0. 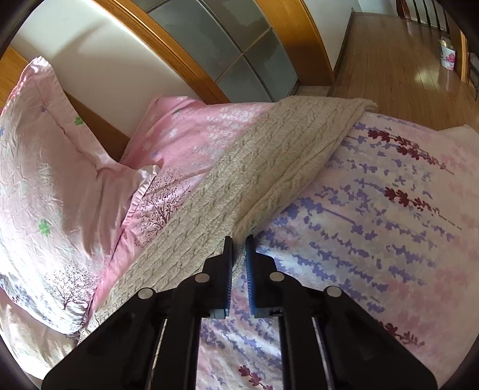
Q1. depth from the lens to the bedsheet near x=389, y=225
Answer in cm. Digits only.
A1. 8.3

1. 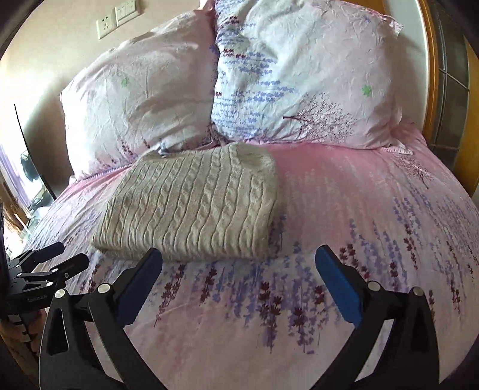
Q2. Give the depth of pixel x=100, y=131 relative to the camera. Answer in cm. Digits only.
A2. 33.3

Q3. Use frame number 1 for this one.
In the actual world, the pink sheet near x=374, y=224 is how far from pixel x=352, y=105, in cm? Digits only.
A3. 21.5

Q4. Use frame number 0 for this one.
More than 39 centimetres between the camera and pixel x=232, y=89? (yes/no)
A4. Yes

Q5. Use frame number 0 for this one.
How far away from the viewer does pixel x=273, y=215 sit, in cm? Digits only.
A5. 12.7

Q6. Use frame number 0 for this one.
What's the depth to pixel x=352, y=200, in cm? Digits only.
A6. 10.3

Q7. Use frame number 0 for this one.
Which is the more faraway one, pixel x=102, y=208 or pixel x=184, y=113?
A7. pixel x=184, y=113

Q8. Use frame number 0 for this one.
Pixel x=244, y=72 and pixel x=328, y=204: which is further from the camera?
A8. pixel x=244, y=72

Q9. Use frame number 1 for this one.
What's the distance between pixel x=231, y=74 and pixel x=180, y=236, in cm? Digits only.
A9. 29.3

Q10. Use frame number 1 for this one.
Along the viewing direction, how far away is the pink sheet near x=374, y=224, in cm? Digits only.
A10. 18.7

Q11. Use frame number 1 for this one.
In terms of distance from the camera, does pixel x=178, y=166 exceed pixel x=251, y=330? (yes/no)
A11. Yes

